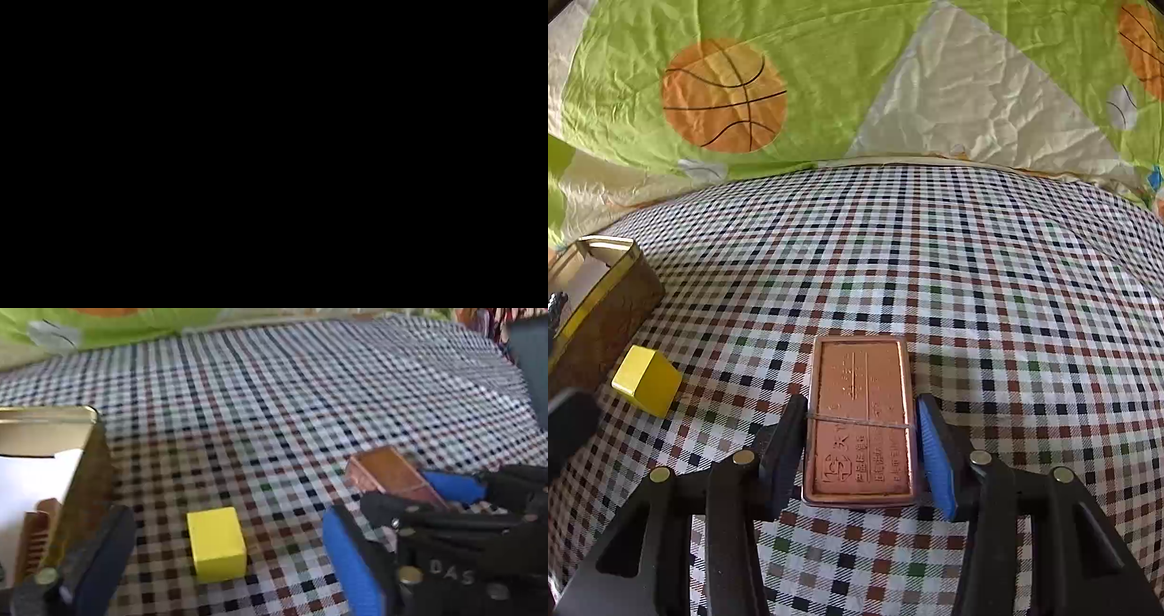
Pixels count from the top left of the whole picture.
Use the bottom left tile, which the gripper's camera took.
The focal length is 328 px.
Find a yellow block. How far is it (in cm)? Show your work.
Location: (217, 545)
Endpoints: (190, 549), (245, 540)
Size in the image = √((245 - 190)² + (549 - 540)²) = 56 px
Physical size ≈ 2.6 cm
Distance from the camera = focal length · physical size / size in the image = 328 · 2.6 / 56 = 15.2 cm
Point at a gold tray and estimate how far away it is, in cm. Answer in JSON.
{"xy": [87, 467], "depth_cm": 16.5}
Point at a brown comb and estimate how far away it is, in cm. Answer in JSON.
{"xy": [37, 531], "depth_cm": 15.4}
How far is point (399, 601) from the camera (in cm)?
6.3
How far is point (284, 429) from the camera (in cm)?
26.0
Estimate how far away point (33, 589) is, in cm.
6.3
